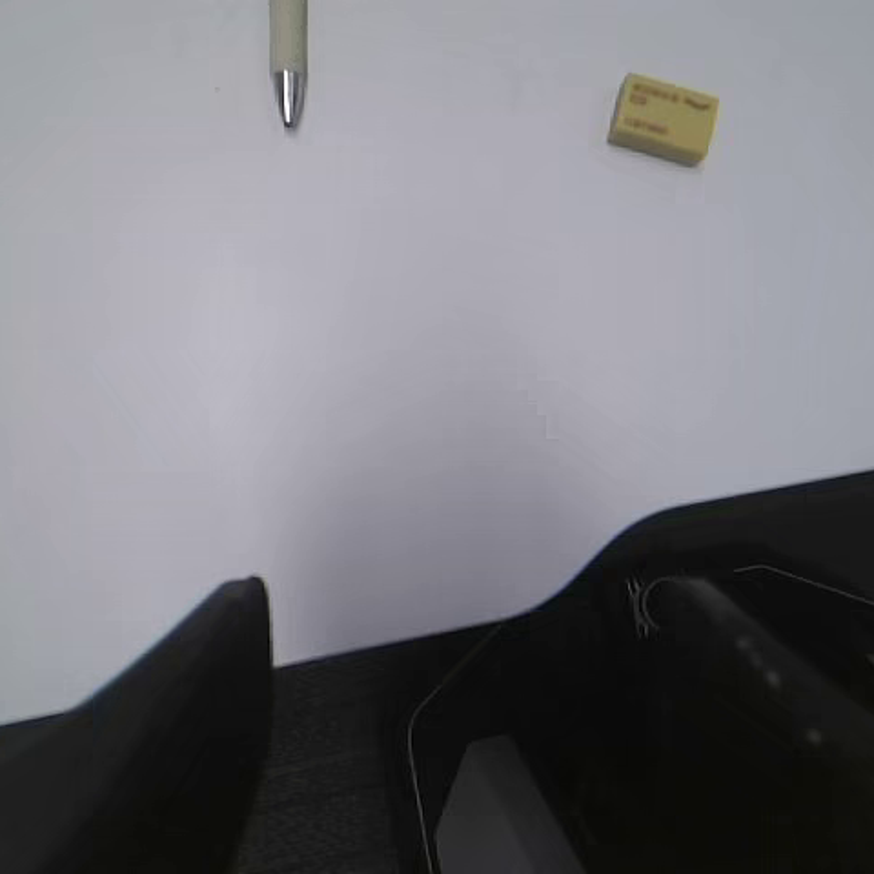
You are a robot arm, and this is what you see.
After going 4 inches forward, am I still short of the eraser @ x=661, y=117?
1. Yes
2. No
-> 1
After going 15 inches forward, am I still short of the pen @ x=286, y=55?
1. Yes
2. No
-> 2
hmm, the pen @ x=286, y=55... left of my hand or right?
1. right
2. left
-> 2
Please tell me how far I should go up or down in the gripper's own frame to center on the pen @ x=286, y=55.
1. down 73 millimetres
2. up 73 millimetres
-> 2
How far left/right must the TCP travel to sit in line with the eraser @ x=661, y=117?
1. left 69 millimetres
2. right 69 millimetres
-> 2
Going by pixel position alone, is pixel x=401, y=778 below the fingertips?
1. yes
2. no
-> 1
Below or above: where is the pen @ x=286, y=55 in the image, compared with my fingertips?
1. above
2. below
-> 1
